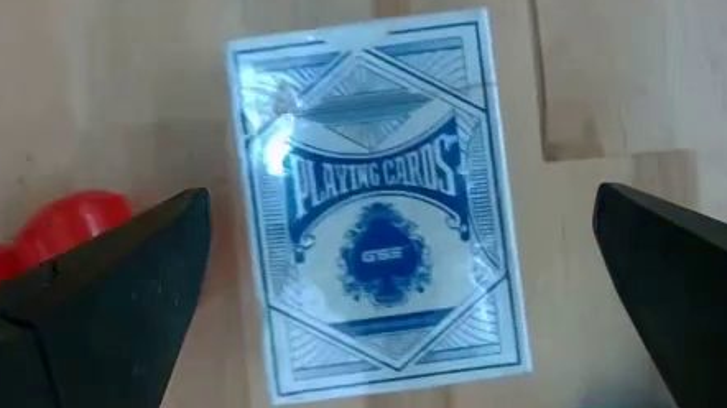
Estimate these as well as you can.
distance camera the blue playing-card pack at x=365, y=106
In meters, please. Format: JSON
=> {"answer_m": 0.131}
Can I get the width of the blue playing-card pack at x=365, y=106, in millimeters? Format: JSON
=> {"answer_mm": 63}
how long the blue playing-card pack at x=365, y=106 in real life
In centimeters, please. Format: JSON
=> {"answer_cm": 8.9}
